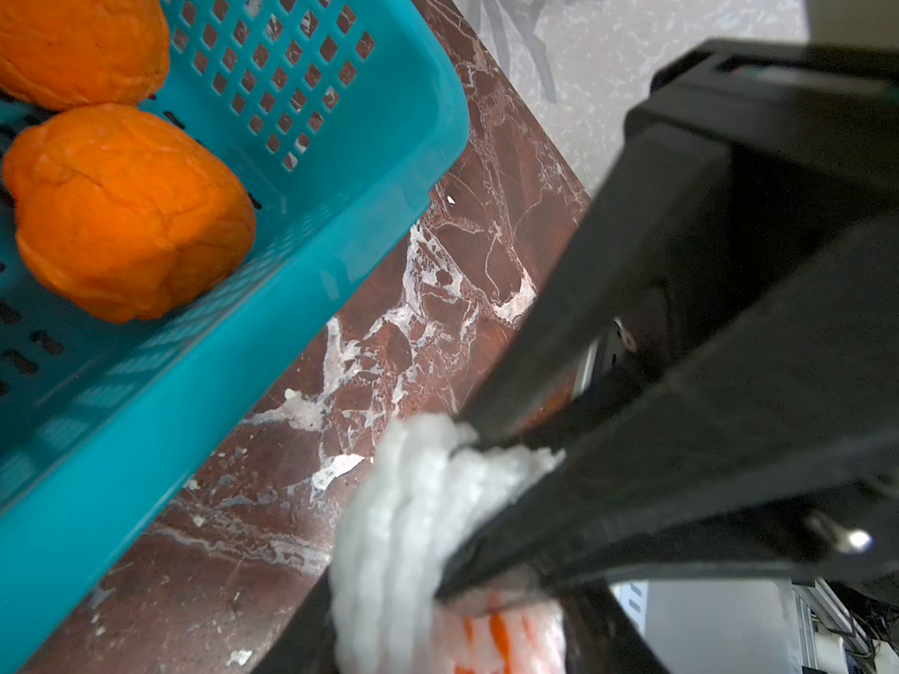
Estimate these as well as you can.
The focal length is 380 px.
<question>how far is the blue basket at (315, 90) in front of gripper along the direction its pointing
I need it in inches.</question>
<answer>It's 5.3 in.</answer>
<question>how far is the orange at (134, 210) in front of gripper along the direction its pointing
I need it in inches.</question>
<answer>It's 2.1 in.</answer>
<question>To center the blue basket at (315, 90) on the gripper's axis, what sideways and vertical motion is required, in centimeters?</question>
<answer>It's 6.5 cm left and 10.3 cm up.</answer>
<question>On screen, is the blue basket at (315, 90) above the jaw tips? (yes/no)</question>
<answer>Yes.</answer>
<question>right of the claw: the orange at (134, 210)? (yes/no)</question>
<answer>No</answer>
